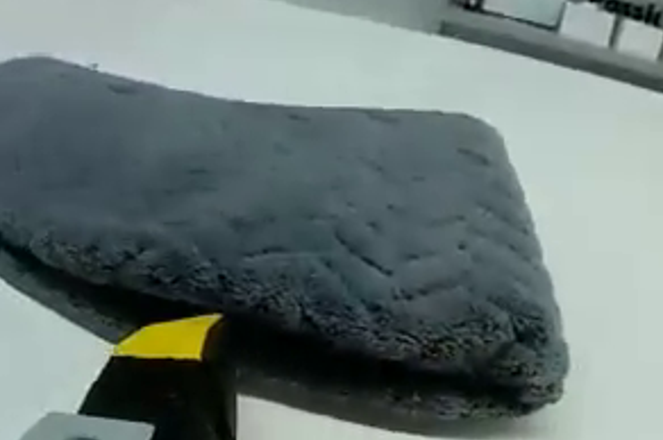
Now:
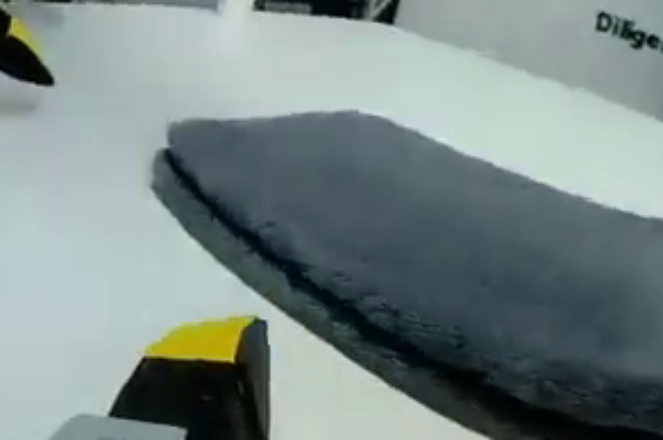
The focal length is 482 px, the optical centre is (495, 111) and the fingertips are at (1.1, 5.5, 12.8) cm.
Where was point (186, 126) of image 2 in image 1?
out of view
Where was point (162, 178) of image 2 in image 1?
out of view
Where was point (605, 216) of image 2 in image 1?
[212, 111]
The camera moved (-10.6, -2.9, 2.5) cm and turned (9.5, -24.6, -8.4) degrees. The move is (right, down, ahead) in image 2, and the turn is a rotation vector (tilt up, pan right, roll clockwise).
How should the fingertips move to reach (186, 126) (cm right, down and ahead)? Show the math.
Same point in image 1: out of view, so can't triangulate
Depth by eye: about 19.7 cm
Right of the camera: about -14.9 cm
Down from the camera: about 0.7 cm
From the fingertips = (right, down, depth) - fingertips = (-14.9, 0.7, 19.7) - (1.1, 5.5, 12.8) = (-16.0, -4.8, 6.9) cm
Between the fingers? no
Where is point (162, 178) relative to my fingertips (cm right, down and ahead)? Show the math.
Same point in image 1: out of view, so can't triangulate
Depth by eye: about 18.1 cm
Right of the camera: about -15.3 cm
Down from the camera: about 3.1 cm
From the fingertips = (right, down, depth) - fingertips = (-15.3, 3.1, 18.1) - (1.1, 5.5, 12.8) = (-16.4, -2.4, 5.3) cm
Between the fingers? no
